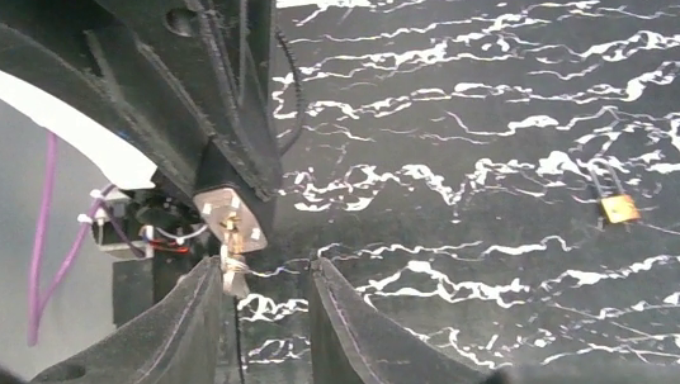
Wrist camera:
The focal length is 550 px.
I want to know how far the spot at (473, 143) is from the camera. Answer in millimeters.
It's 628 mm away.
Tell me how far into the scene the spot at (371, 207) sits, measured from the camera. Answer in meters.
0.590 m, roughly.
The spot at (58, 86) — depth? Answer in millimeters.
That's 143 mm.
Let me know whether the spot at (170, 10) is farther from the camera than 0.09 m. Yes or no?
Yes.
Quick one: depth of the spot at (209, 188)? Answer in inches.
I'd say 6.9 in.
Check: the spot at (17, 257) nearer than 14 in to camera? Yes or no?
No.
